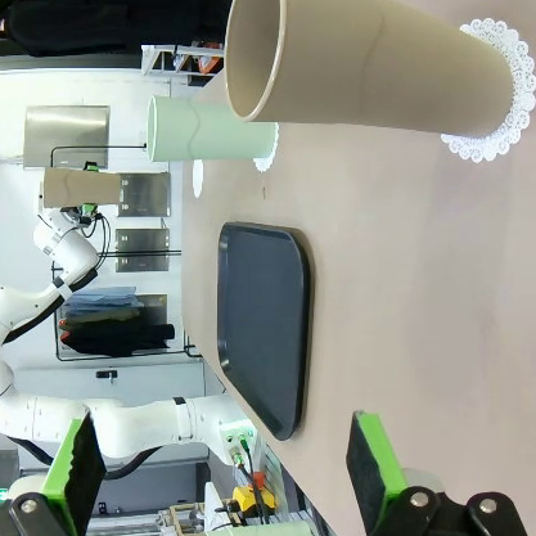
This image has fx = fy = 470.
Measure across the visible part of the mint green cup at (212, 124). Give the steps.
True span ~ 7.2 cm
Edge pixels: (212, 104), (212, 160)
Span in pixels = 160 - 104 = 56 px
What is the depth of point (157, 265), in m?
4.377
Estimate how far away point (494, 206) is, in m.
0.249
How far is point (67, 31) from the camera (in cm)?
195.2
